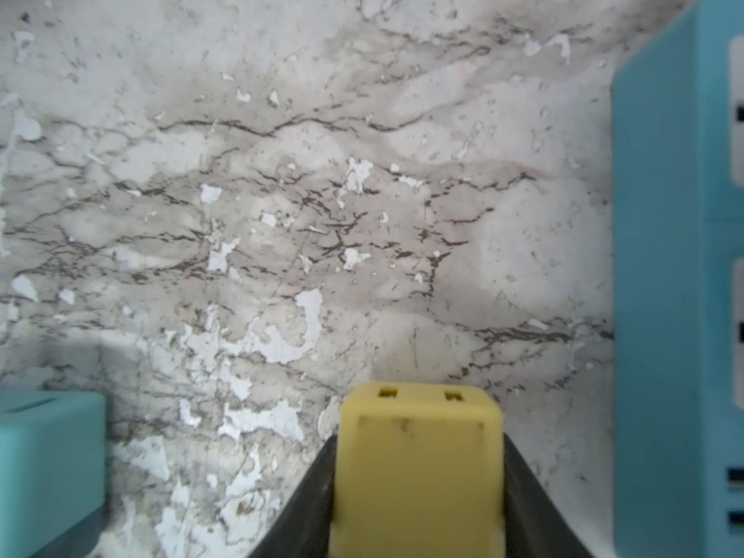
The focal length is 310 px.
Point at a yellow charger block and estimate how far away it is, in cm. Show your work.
Location: (417, 496)
Endpoints: (335, 469), (503, 469)
Apparent span = 503 - 335 = 168 px
Actual span ≈ 3.9 cm
Depth = focal length × actual span / apparent span = 310 × 3.9 / 168 = 7.2 cm
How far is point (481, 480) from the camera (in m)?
0.07
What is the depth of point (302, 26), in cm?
10.3
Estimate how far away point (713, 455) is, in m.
0.08
